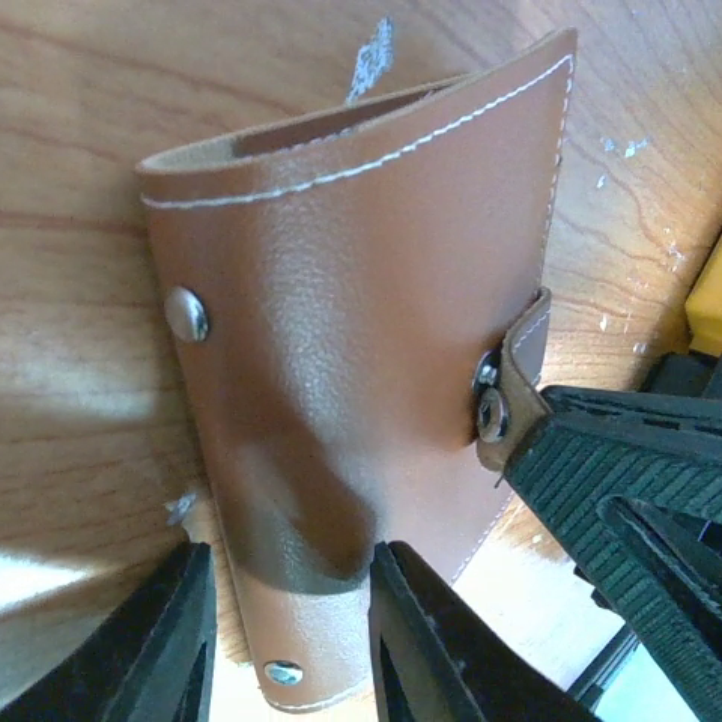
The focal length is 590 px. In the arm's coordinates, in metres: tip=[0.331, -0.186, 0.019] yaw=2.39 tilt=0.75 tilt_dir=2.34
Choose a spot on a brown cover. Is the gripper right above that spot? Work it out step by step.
Brown cover: at (357, 247)
Spot straight below the gripper: (289, 578)
Gap right in the picture ≈ 0.003 m
Gap up in the picture ≈ 0.056 m
Picture right, in the arm's axes = (cos(yaw), sin(yaw)) = (cos(2.39), sin(2.39)) = (-0.731, 0.683)
Picture up, in the arm's axes = (-sin(yaw), cos(yaw)) = (-0.683, -0.731)
Move = gap right × picture right + gap up × picture up = 0.003 × (-0.731, 0.683) + 0.056 × (-0.683, -0.731) = (-0.040, -0.039) m
Target = tip + move = (0.331, -0.186) + (-0.040, -0.039) = (0.291, -0.225) m
Length of the move = √((-0.040)² + (-0.039)²) = 0.056 m
Lined up (within 0.02 m)? 0.056 ≥ 0.02, so no
